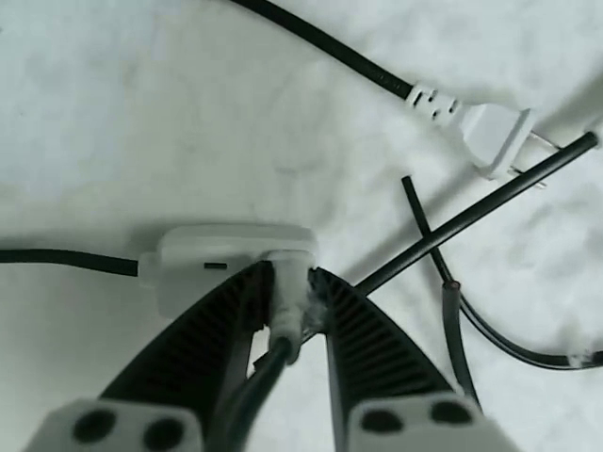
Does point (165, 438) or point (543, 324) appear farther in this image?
point (543, 324)

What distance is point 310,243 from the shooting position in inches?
5.51

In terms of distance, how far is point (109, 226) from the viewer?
144 millimetres

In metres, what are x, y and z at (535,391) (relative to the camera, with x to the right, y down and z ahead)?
(0.081, 0.059, 0.153)

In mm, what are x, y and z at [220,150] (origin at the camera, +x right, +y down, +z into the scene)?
(-30, -25, 142)

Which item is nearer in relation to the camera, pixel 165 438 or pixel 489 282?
pixel 165 438

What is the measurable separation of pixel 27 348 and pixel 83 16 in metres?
0.11

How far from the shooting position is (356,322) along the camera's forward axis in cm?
10.7

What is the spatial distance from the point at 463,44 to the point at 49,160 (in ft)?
0.46

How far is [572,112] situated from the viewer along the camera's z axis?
0.468 ft

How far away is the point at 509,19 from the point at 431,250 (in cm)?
8.0

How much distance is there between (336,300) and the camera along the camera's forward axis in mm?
117

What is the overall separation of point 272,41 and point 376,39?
34 millimetres

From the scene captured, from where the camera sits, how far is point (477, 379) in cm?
15.2

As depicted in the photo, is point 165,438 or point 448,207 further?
point 448,207

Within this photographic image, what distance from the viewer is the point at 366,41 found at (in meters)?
0.14

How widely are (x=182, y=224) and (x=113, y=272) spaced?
28mm

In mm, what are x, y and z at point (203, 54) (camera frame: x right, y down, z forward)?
(-35, -56, 138)

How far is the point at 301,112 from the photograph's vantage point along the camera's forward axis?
0.463 ft

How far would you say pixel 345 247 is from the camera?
0.15 metres

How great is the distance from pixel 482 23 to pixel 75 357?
178 millimetres
